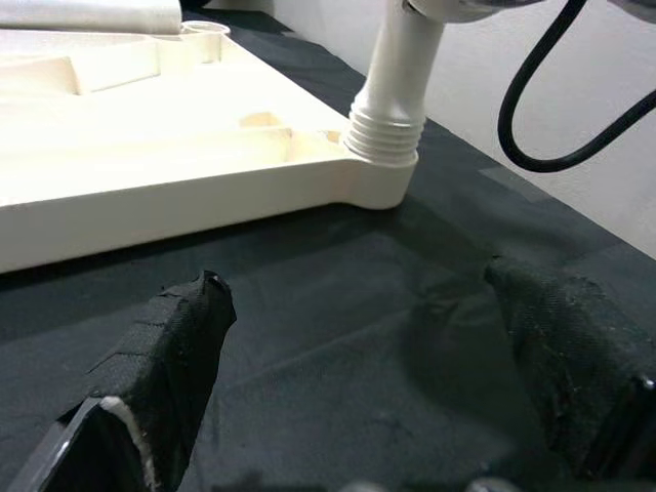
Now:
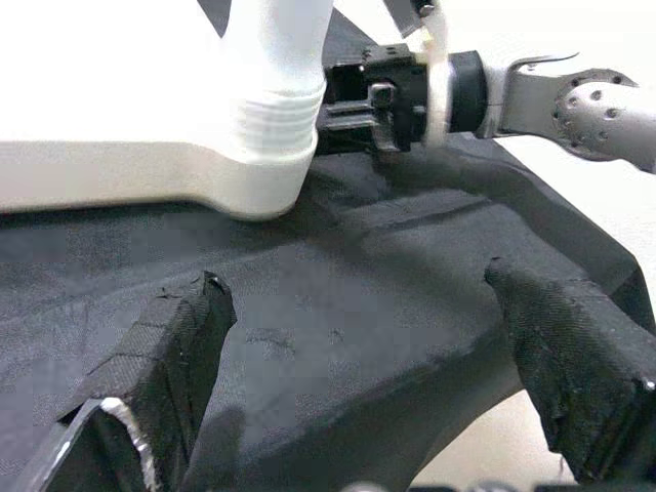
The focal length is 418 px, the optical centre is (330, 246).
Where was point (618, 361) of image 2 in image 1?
on the gripper
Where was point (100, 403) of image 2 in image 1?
on the gripper
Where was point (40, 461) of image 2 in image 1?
on the gripper
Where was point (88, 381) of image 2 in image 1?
on the gripper
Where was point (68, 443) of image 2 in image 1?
on the gripper
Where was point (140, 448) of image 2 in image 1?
on the gripper
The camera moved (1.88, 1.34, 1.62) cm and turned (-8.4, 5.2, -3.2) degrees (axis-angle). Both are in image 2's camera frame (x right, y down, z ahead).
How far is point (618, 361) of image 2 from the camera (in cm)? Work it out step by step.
Same point in image 1: it moves with the camera, so can't triangulate
Depth by eye ≈ 6.5 cm
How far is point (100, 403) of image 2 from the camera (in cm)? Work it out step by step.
Same point in image 1: it moves with the camera, so can't triangulate
Depth by eye ≈ 6.0 cm
